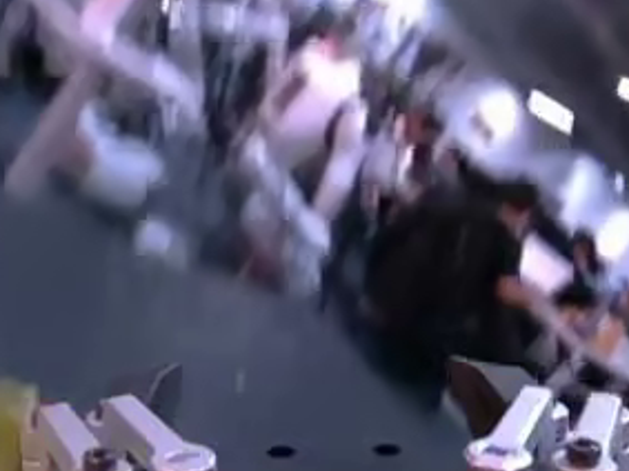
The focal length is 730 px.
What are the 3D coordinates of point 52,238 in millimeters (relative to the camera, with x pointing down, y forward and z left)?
(2, 569, 207)

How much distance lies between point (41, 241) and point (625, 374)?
3.181 m

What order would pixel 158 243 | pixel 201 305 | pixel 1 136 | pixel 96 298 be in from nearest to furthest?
pixel 96 298 → pixel 201 305 → pixel 158 243 → pixel 1 136

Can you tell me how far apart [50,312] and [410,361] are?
302.1cm

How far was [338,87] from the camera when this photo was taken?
2.094 meters

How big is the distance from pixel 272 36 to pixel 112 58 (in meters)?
1.538

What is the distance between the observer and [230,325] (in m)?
0.672

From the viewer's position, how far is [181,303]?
2.085ft

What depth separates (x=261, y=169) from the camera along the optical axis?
5.823 ft

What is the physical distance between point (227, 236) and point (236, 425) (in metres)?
1.837

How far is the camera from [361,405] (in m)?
0.725

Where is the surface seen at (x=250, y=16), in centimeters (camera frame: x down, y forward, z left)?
(-85.2, 280.2, 25.2)

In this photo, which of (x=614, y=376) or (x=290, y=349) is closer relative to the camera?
(x=290, y=349)

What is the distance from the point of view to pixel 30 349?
1.422ft

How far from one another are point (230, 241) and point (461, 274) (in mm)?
1301

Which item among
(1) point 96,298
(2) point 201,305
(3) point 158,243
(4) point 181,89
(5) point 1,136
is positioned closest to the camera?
(1) point 96,298

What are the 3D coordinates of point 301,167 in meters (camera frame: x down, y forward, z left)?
(-0.201, 2.154, 0.041)

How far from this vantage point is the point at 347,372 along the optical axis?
78.1cm

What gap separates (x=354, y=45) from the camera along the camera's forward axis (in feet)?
6.940

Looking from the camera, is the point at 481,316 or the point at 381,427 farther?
the point at 481,316

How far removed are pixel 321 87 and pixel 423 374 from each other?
1693mm

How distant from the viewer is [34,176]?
1.524 m

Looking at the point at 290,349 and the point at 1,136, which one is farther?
the point at 1,136
